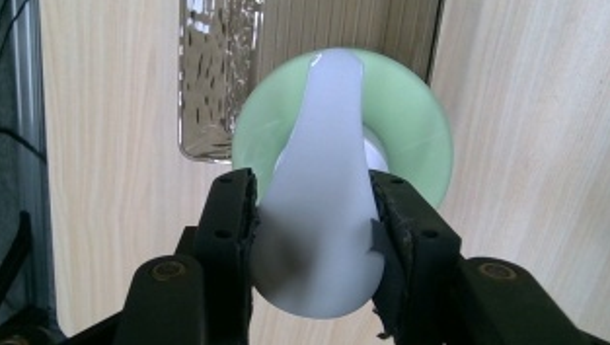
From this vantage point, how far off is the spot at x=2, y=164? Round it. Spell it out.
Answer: forty-eight inches
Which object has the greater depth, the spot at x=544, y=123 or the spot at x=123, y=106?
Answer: the spot at x=123, y=106
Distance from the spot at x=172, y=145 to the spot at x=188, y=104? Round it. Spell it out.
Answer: four inches
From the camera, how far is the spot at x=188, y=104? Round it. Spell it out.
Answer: eleven inches
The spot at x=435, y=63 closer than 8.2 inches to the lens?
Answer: nope
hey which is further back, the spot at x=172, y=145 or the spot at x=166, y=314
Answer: the spot at x=172, y=145
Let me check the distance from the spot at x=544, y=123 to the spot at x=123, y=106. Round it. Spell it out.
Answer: thirteen inches
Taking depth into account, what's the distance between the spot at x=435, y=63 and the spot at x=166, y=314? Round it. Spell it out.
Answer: twelve inches
